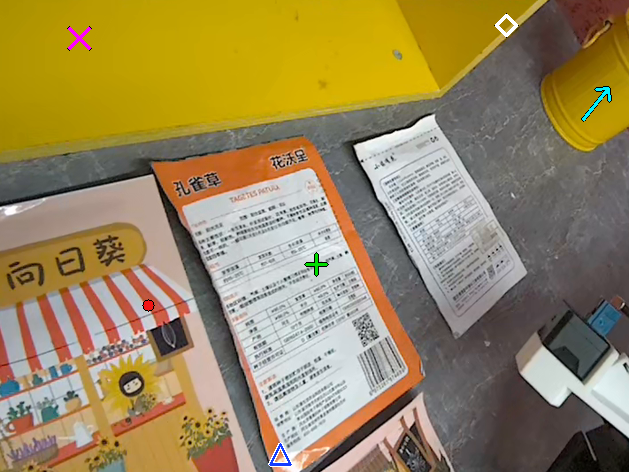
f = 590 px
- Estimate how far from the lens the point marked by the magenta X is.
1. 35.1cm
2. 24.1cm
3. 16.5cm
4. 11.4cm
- 1.
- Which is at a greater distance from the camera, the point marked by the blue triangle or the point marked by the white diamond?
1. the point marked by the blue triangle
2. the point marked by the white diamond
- 2.
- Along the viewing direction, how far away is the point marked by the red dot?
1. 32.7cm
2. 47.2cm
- 1.
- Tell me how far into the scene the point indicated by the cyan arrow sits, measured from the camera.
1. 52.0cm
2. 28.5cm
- 1.
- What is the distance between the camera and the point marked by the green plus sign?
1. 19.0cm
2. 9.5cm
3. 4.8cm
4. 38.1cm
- 4.
